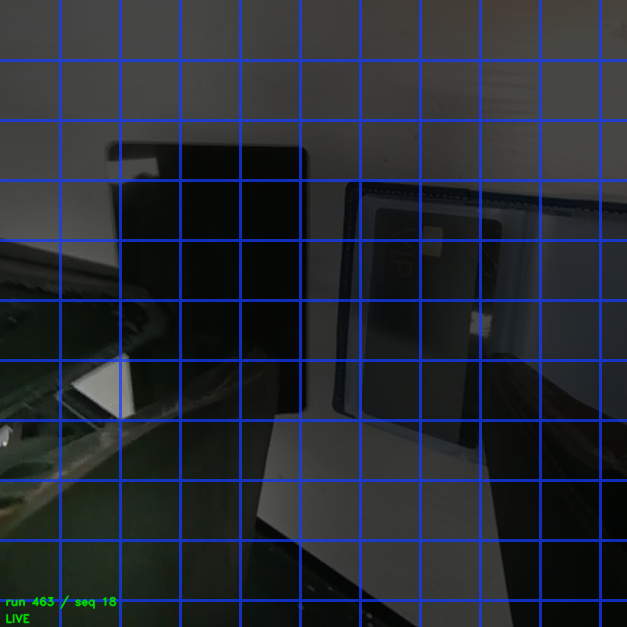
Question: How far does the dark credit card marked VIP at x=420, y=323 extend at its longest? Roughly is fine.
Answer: 87 mm.

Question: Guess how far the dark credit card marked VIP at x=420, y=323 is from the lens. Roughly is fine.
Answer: 232 mm.

